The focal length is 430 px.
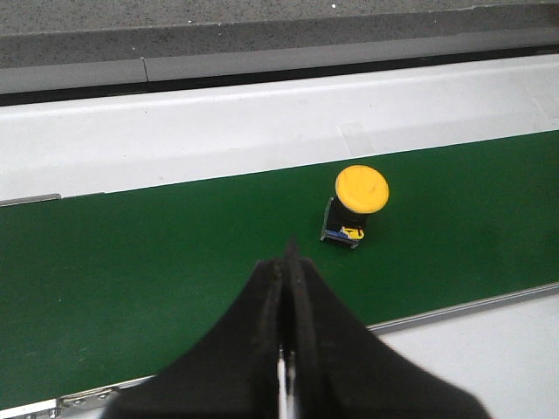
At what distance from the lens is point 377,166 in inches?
15.84

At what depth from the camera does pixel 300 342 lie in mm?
82

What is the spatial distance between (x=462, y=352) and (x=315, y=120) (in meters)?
0.285

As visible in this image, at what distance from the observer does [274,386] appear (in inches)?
3.10

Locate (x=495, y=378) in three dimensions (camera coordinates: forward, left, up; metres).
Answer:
(0.388, -0.193, -0.169)

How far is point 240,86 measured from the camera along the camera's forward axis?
1.703 ft

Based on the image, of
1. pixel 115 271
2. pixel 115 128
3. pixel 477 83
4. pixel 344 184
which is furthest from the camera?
pixel 477 83

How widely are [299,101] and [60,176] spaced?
0.274 m

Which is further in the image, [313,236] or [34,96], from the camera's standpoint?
[34,96]

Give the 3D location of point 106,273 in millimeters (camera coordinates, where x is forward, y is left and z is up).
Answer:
(323, 131, -63)

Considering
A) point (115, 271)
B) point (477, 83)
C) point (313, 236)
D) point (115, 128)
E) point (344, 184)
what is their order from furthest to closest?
1. point (477, 83)
2. point (115, 128)
3. point (313, 236)
4. point (115, 271)
5. point (344, 184)

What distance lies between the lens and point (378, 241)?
364 millimetres

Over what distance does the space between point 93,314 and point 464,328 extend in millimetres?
325

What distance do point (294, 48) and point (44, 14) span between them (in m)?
0.254

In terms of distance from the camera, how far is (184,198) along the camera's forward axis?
362 mm

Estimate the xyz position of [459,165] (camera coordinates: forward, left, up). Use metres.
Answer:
(0.416, -0.173, 0.024)

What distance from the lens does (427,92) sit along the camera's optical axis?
0.554 metres

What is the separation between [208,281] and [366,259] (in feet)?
0.424

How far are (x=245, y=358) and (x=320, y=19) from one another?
0.444m

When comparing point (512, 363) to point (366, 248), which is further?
point (512, 363)

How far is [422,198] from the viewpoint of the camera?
392 mm

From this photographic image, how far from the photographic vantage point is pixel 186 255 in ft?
1.109

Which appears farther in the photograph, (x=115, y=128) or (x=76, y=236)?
(x=115, y=128)
